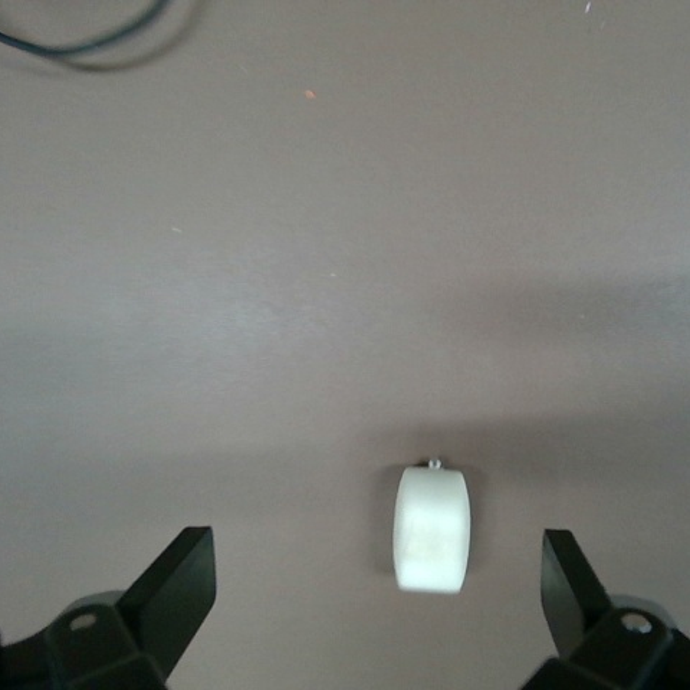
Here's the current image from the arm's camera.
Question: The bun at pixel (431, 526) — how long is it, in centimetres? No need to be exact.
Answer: My estimate is 7 centimetres.

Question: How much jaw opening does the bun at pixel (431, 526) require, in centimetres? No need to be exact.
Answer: Just about 4 centimetres.

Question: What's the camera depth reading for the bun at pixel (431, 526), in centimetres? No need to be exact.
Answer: Depth: 27 centimetres.

